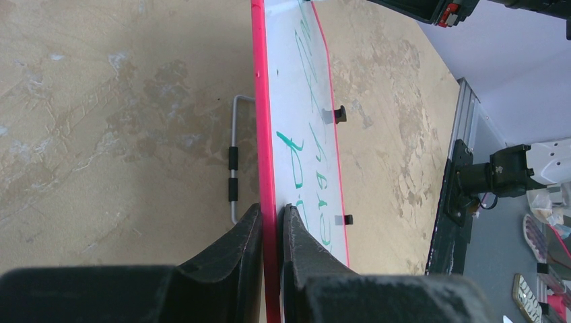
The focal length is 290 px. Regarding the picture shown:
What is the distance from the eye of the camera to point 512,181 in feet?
1.72

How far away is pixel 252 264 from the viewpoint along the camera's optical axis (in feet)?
0.25

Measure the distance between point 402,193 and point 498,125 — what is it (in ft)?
1.76

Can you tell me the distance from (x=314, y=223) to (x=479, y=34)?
70.3 centimetres

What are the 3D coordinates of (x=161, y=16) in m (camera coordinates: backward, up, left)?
(-0.311, 0.160, 0.140)

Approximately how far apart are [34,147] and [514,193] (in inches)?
27.58

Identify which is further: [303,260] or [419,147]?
[419,147]

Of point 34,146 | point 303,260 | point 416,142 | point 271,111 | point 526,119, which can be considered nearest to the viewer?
point 303,260

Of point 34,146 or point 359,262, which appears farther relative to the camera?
point 359,262

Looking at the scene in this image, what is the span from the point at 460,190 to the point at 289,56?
1.883ft

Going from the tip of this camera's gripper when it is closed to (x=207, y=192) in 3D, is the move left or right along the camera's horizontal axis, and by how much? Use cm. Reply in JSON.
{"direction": "left", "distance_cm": 8.0}

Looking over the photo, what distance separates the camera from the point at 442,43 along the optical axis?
27.74 inches

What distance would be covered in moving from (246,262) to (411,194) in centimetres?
51.6

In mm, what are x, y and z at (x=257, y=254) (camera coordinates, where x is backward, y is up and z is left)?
(-84, -26, 10)

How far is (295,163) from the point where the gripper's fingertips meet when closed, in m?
0.04

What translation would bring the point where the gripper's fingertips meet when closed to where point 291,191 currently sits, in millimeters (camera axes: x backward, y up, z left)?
(-15, 9, -9)

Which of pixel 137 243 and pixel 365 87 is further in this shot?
pixel 365 87

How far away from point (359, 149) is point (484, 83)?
516 mm

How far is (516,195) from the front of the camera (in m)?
0.54

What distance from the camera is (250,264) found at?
7.7 centimetres

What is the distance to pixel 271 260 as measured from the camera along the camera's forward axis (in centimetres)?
12.1

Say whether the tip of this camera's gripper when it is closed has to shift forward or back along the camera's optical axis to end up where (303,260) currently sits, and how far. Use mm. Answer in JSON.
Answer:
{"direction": "back", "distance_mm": 69}

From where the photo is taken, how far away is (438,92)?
2.203 feet

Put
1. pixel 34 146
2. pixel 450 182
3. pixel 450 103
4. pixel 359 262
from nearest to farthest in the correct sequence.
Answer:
pixel 34 146 → pixel 359 262 → pixel 450 182 → pixel 450 103

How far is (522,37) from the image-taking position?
0.63 meters

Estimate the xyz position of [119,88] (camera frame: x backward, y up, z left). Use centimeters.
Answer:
(-27.4, 7.2, 16.3)

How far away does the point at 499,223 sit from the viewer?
72.6cm
